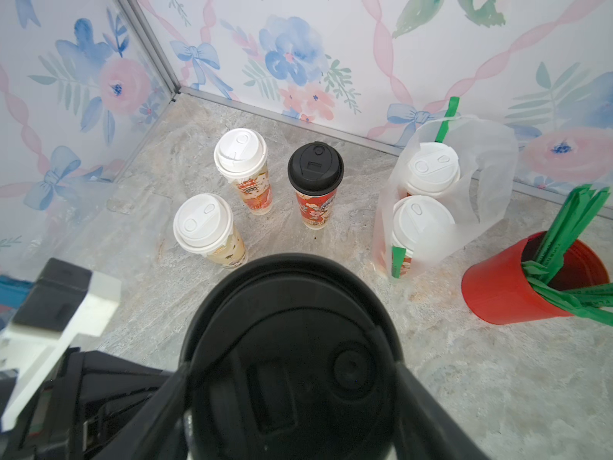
* **the lid at (288, 338) depth value (mm):** 93
* **further back: point (327, 96) or point (151, 299):** point (327, 96)
* **depth reading for point (553, 169) (mm):** 538
* **estimated depth of point (282, 185) (mm):** 603
* **front-most of point (135, 351), point (309, 329):** point (309, 329)
